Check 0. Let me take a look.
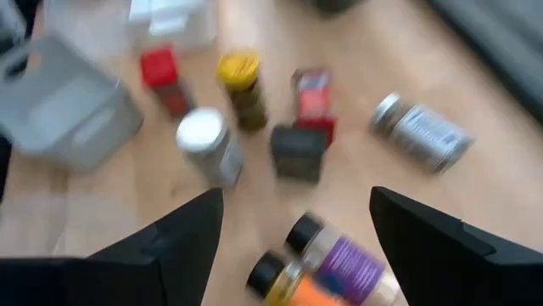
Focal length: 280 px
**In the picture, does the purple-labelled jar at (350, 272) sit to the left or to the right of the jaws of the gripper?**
Right.

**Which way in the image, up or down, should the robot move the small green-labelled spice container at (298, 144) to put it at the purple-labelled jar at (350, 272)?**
Down.

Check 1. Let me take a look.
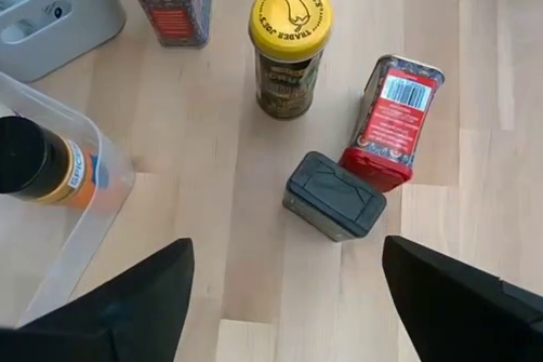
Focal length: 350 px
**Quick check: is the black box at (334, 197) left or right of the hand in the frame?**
Right.

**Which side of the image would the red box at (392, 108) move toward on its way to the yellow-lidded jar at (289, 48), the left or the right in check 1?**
Left.

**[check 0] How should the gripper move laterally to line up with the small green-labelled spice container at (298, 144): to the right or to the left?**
Right.

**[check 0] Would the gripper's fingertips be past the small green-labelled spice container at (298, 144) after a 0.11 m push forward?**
No.

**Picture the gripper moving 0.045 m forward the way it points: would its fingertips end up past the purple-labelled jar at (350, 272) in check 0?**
No.

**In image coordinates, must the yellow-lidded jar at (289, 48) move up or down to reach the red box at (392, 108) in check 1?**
Down.

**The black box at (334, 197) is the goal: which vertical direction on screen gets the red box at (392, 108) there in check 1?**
Down.

